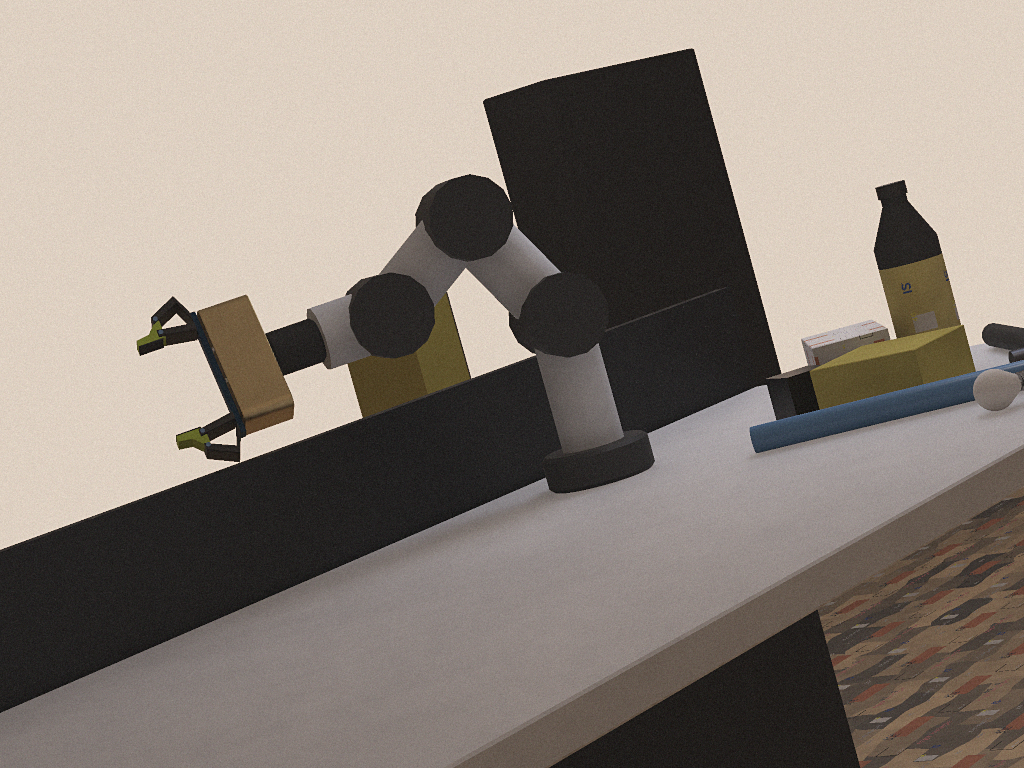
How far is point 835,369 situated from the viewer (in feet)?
7.017

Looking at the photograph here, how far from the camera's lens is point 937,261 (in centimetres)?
225.4

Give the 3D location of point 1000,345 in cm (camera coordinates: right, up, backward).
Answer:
(49.7, 3.9, -232.4)

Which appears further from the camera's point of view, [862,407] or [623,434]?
[623,434]

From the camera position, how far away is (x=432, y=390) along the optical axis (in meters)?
3.295

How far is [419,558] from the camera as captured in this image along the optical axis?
2024 mm

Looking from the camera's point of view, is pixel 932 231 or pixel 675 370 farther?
pixel 675 370

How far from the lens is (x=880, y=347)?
7.172 ft

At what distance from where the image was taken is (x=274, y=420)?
2138 millimetres

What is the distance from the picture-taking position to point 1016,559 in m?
4.531

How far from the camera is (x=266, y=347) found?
2.139m

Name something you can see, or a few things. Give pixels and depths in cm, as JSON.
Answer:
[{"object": "box", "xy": [893, 366], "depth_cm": 210.5}, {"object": "bottle", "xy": [912, 267], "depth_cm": 224.6}]

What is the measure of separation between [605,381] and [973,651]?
1901 millimetres

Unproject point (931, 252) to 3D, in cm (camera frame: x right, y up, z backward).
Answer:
(41.4, 13.0, -225.0)

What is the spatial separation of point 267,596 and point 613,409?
1.268 feet

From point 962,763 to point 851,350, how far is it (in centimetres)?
122.0

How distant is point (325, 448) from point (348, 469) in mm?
34
